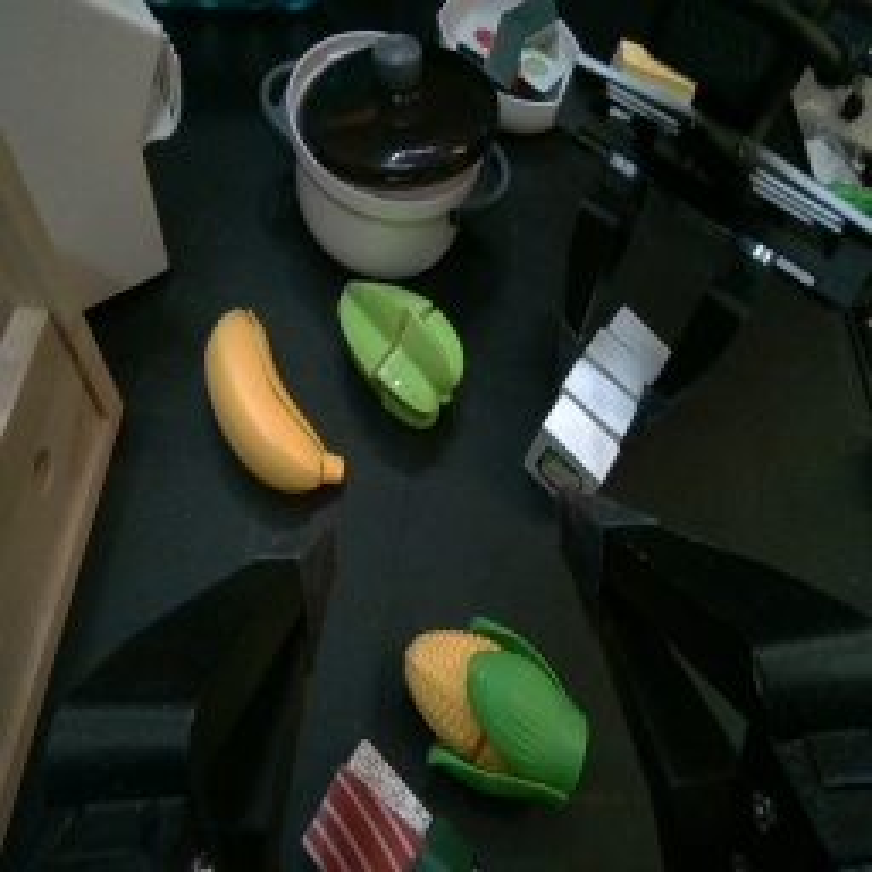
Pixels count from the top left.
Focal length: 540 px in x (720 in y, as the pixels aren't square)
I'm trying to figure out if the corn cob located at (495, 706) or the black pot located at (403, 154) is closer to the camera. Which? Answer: The closer one is the corn cob.
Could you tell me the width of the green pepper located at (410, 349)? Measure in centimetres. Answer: Looks like 5.1cm.
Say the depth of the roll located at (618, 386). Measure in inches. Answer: Its depth is about 11.6in.
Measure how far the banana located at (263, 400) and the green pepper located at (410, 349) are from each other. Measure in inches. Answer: Estimated: 3.1in.
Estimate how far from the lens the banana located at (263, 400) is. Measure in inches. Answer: I'd say 10.5in.
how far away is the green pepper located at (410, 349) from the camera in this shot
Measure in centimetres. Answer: It's roughly 29.2cm from the lens.
